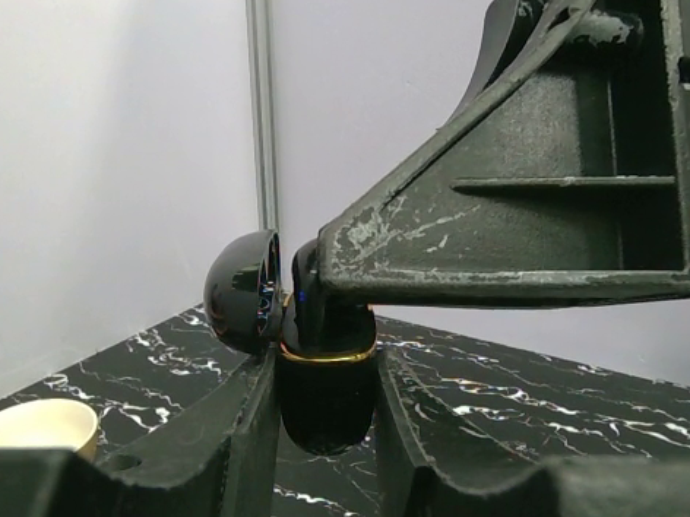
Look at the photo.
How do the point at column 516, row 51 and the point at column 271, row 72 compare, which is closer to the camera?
The point at column 516, row 51.

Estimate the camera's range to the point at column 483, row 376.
About 0.70 m.

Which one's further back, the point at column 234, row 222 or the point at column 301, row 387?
The point at column 234, row 222.

